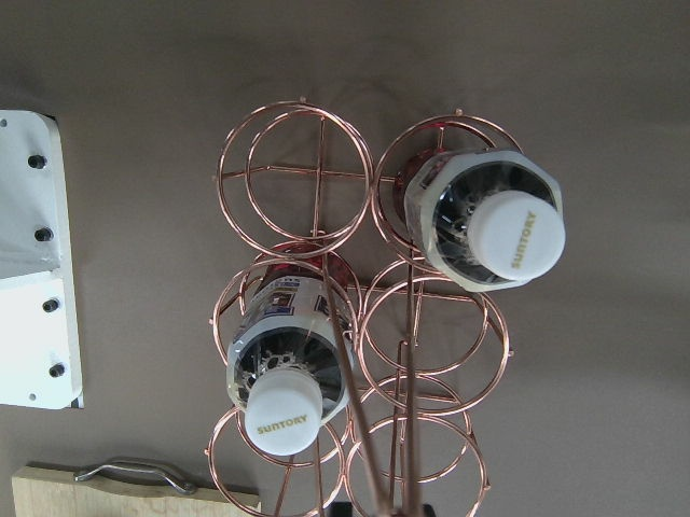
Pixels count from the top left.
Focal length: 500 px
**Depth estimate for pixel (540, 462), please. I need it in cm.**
about 41.6 centimeters

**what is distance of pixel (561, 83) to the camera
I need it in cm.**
about 35.7 centimeters

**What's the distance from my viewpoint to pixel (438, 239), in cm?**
about 21.4 centimeters

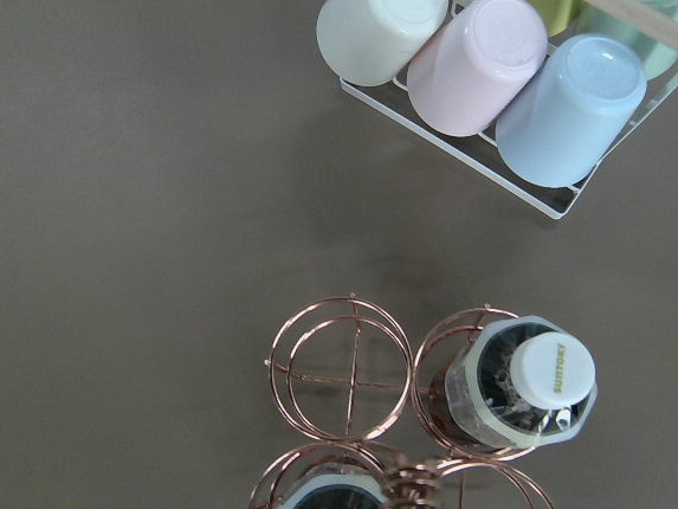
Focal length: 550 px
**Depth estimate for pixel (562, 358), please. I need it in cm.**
about 28.1 centimeters

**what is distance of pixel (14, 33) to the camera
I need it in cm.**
about 54.2 centimeters

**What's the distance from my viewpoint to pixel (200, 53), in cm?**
about 52.2 centimeters

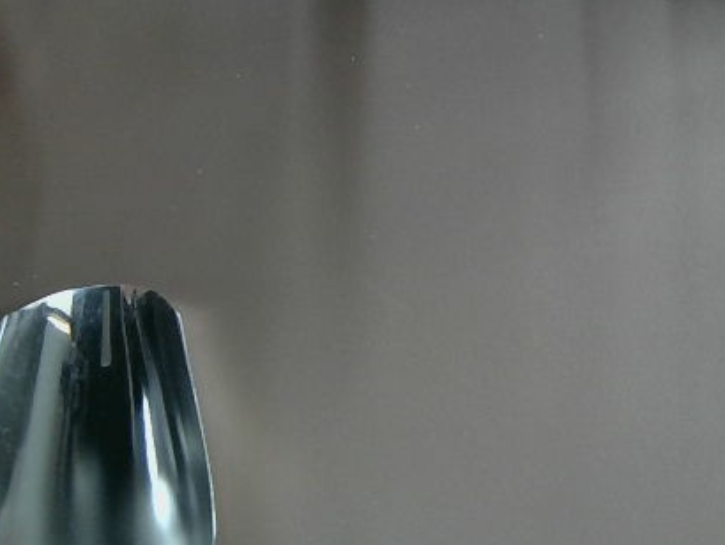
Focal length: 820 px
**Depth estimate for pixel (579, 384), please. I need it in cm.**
about 34.8 centimeters

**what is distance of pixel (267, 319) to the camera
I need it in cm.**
about 35.2 centimeters

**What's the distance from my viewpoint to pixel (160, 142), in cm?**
about 35.5 centimeters

